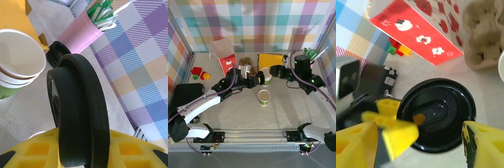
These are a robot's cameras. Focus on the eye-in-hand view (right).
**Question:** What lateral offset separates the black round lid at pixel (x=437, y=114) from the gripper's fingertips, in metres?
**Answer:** 0.024 metres to the right.

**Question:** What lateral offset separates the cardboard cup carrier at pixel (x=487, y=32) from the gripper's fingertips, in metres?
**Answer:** 0.165 metres to the right.

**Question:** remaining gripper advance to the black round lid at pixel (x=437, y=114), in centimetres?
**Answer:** Roughly 8.7 centimetres ahead of the tips.

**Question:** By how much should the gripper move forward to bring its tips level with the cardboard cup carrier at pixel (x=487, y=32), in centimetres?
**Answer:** About 32.7 centimetres along the axis.

